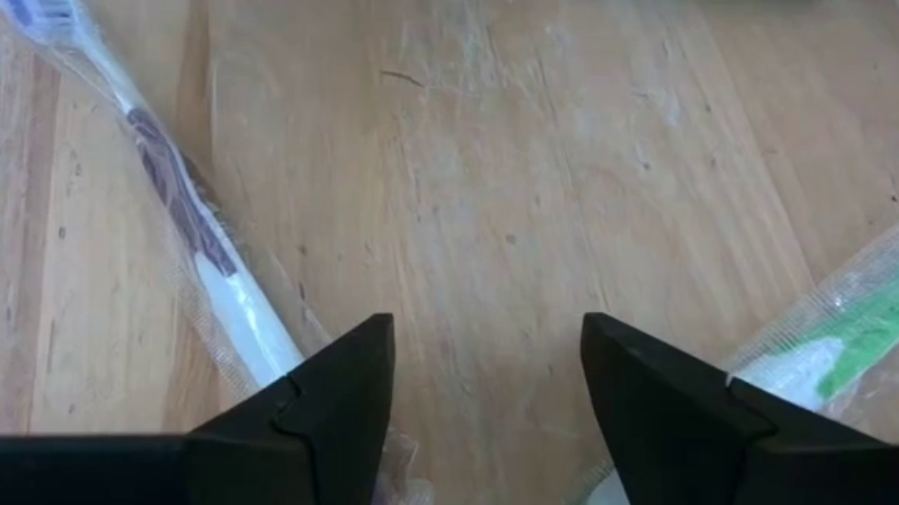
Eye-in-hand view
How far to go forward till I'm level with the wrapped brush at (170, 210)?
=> 31 mm
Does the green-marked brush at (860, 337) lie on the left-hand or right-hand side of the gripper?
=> right
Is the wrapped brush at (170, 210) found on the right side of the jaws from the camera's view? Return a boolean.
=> false
